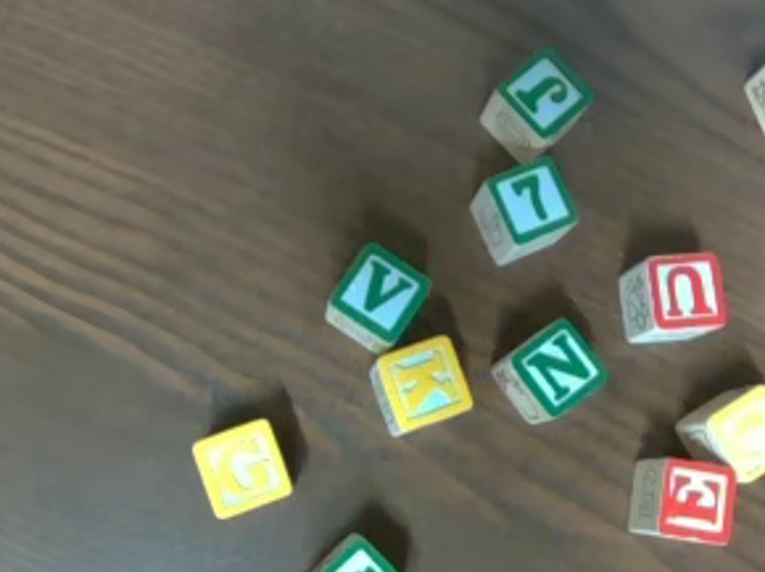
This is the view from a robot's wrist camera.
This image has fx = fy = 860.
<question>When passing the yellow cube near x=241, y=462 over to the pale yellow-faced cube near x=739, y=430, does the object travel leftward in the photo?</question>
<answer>no</answer>
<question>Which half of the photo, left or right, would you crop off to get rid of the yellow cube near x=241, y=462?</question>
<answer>left</answer>
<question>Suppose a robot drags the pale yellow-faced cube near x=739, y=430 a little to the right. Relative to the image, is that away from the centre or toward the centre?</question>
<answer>away from the centre</answer>
